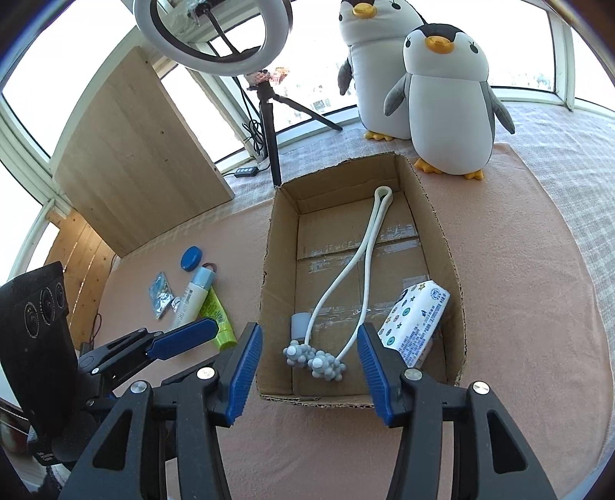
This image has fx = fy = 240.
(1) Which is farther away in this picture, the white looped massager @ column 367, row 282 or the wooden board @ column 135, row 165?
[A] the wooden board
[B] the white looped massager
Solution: [A]
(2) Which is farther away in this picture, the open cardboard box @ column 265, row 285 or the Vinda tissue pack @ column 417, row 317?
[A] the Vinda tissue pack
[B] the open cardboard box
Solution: [B]
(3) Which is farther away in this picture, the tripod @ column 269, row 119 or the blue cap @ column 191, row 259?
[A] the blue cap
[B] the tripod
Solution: [A]
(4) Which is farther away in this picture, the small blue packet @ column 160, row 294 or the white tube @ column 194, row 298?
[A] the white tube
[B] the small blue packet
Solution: [B]
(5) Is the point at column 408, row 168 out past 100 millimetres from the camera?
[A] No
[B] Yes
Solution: [B]
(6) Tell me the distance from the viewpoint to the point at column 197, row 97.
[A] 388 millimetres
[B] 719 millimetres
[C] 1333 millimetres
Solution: [A]
